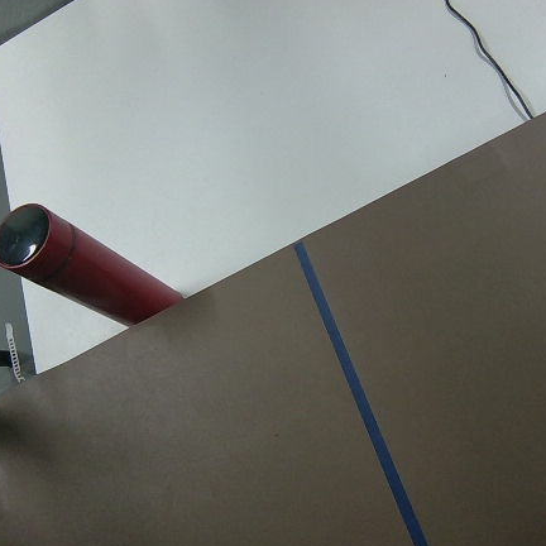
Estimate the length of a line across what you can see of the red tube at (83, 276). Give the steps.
True size ≈ 5.9 cm
Endpoints: (72, 299), (99, 243)
Size in pixels = sqrt((99 - 72)^2 + (299 - 243)^2) = 62 px
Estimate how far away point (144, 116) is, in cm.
84.0
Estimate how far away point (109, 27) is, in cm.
92.7
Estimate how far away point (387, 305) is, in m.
0.53
